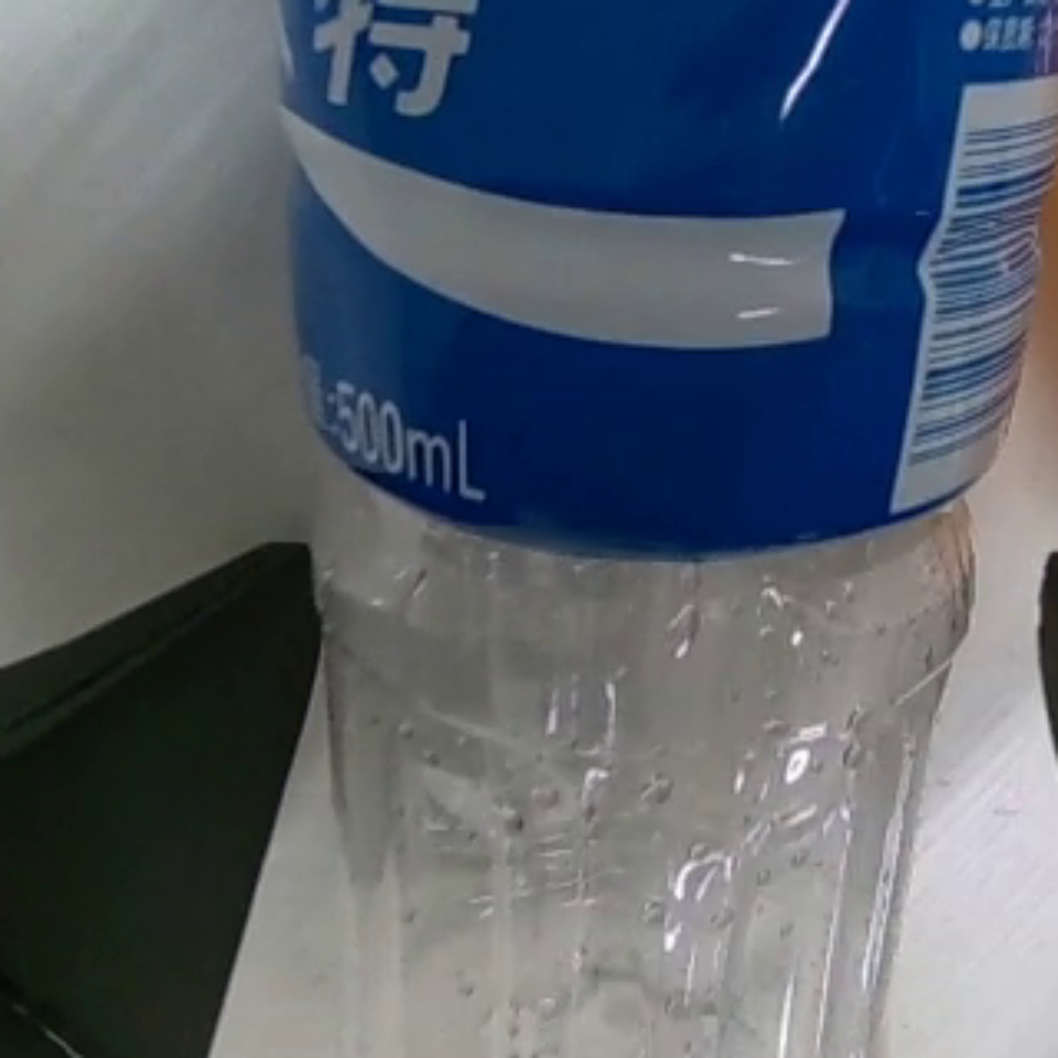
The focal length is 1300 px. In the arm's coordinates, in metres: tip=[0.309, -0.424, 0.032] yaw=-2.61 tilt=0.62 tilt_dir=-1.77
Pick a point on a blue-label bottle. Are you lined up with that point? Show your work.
Blue-label bottle: at (682, 61)
Going straight down, the gripper lands at: (615, 509)
Error right in the image ≈ -0.016 m (measured parallel to the ground, though from here the point appears right of the landing spot)
Error up in the image ≈ 0.065 m
Image right, in the arm's axes = (cos(yaw), sin(yaw)) = (cos(-2.61), sin(-2.61)) = (-0.862, -0.507)
Image up, in the arm's axes = (-sin(yaw), cos(yaw)) = (0.507, -0.862)
Move = error right · image right + error up · image up = -0.016 · (-0.862, -0.507) + 0.065 · (0.507, -0.862) = (0.047, -0.048) m
New position = tip + move = (0.309, -0.424) + (0.047, -0.048) = (0.356, -0.472) m
Length of the move = √(0.047² + (-0.048)²) = 0.067 m
Lined up (within 0.02 m)? 0.067 ≥ 0.02, so no
